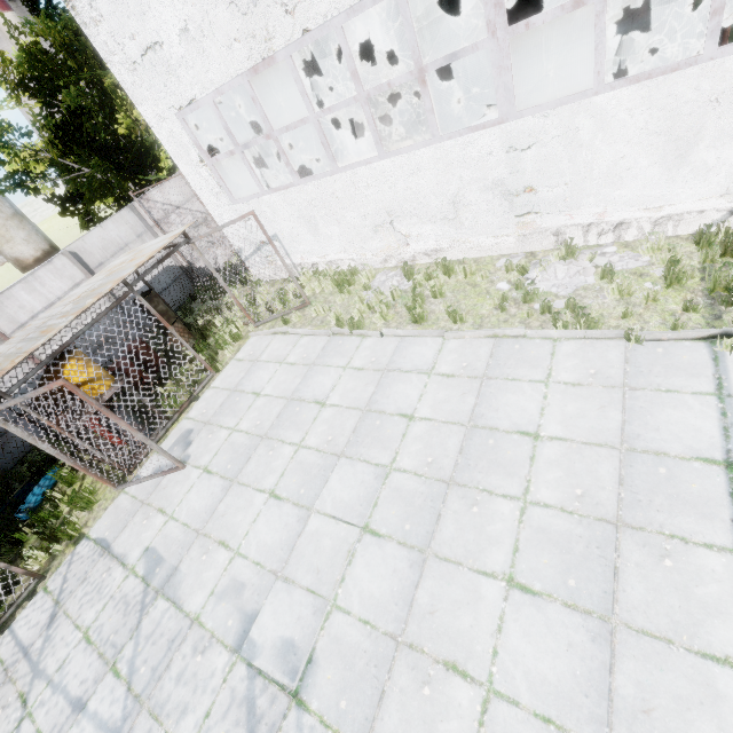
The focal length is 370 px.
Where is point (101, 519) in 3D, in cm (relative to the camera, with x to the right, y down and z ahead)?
(-560, 323, 774)

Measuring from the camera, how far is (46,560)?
752 cm

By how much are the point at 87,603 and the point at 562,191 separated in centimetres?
1149

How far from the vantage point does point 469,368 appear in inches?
261

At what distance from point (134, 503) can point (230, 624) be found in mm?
3987

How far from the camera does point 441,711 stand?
145 inches

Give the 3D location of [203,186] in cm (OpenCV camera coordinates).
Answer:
(-492, -544, 1105)

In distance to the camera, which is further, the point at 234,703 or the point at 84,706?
the point at 84,706

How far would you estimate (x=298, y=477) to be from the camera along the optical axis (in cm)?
645

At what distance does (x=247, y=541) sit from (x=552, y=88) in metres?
13.1

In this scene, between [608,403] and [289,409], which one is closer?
[608,403]

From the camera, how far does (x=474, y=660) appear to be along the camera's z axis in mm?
3844

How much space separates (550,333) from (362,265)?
6030 mm

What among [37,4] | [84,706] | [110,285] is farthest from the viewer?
[37,4]

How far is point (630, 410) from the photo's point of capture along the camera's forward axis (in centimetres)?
499

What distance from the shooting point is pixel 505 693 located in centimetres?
358

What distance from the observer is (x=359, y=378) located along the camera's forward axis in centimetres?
761

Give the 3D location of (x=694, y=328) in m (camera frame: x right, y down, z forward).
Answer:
(4.88, -0.57, 5.45)

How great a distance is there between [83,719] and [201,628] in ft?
6.13

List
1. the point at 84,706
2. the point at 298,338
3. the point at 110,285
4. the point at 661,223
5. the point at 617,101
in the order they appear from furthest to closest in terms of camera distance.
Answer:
the point at 298,338, the point at 110,285, the point at 661,223, the point at 617,101, the point at 84,706

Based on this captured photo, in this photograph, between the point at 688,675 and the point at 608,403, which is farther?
the point at 608,403

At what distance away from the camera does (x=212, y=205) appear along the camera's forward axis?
11.5 m

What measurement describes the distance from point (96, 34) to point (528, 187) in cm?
1073
